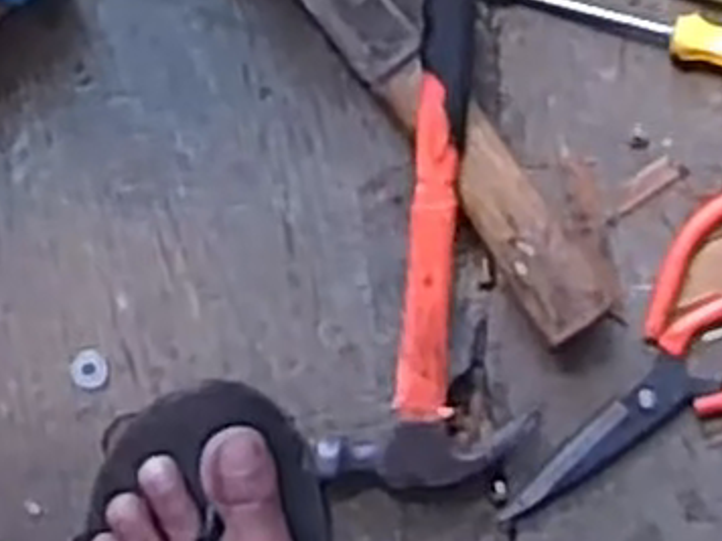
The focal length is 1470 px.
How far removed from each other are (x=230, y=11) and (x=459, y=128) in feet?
0.40

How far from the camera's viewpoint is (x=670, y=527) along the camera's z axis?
0.68m

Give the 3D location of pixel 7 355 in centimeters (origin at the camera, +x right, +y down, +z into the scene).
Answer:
(-16.4, 3.9, 69.3)

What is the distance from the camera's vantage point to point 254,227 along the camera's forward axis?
679mm

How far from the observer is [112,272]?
0.69 meters

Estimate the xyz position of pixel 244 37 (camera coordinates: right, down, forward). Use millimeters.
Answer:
(-53, -106, 672)

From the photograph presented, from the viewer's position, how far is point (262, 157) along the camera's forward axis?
67.5 centimetres

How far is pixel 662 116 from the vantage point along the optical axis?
2.177 feet

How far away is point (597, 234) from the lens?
66.9 centimetres

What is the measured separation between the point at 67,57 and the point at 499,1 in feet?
0.65

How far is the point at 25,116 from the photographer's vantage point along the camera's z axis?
26.89 inches

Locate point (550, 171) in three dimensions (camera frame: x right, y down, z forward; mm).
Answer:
(86, -45, 664)

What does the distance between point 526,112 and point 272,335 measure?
155 mm

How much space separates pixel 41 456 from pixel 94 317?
7.1 centimetres

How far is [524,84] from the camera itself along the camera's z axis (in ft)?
2.19

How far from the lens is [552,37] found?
0.66 metres

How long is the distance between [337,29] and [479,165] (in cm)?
9.1

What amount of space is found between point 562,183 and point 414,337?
0.321 ft
